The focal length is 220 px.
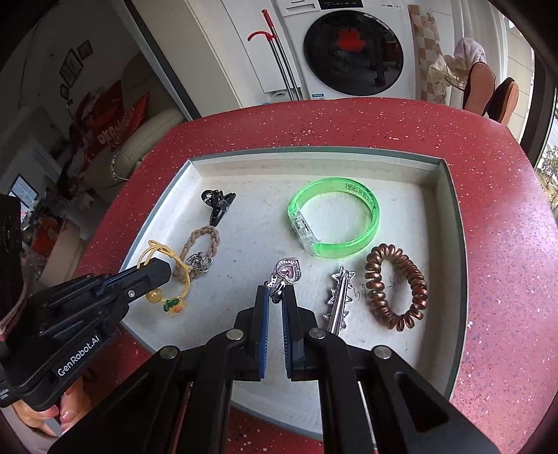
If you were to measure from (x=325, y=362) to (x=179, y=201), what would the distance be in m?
0.25

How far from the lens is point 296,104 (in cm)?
32.0

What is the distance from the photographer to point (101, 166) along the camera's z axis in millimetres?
1078

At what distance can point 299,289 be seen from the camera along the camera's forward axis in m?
0.15

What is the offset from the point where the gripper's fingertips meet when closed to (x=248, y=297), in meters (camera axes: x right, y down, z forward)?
(-0.021, 0.009, 0.034)

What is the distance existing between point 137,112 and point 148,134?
0.47 m

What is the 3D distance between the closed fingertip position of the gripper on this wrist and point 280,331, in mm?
32

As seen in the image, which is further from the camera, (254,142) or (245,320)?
(254,142)

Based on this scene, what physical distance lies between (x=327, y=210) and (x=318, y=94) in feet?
3.72

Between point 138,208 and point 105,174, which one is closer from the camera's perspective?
point 138,208

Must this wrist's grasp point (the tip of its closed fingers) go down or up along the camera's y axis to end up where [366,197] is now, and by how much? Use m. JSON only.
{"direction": "up", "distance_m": 0.071}

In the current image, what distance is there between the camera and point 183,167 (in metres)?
0.25

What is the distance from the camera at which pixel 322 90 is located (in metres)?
0.95

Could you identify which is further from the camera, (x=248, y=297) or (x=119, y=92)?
(x=119, y=92)

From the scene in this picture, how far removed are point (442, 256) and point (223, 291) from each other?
180 mm

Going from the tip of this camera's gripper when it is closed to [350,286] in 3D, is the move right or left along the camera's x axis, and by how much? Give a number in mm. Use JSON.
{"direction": "right", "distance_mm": 52}

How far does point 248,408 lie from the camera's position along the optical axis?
95 mm

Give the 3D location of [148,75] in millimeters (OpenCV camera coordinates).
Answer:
(-868, -1134, 973)

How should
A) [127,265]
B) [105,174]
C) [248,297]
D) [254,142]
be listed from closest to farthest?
[248,297], [127,265], [254,142], [105,174]

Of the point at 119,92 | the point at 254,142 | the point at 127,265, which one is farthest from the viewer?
the point at 119,92

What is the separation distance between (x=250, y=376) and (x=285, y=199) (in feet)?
0.55

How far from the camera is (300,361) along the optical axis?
0.07 m

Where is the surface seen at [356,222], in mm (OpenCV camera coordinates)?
(68, -13, 166)

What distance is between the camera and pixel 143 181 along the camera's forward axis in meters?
0.36

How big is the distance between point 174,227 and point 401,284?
0.24 m

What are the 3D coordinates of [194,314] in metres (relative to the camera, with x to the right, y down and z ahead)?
(-0.069, 0.066, 0.170)

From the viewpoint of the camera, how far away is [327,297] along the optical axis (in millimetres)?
143
